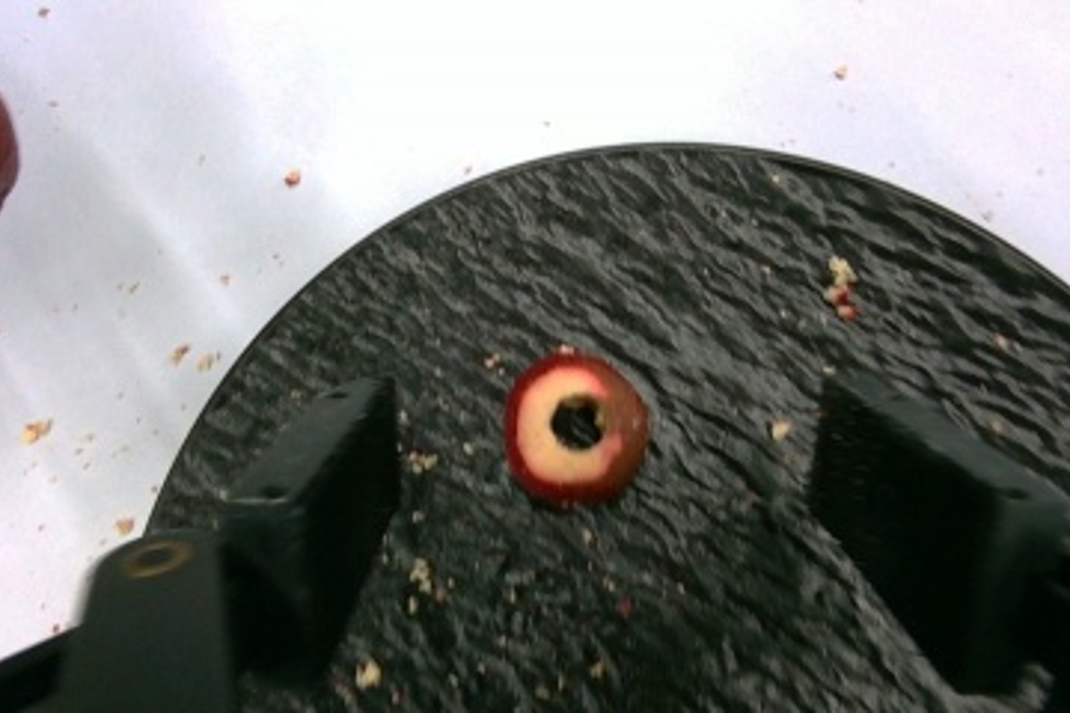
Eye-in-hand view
is the cored red fruit @ (578, 420) more than 48 mm across
(Y/N) Answer: N.
Toward the cored red fruit @ (578, 420), does the round black textured plate @ (679, 601) need to move up or down in the image? Answer: Up.
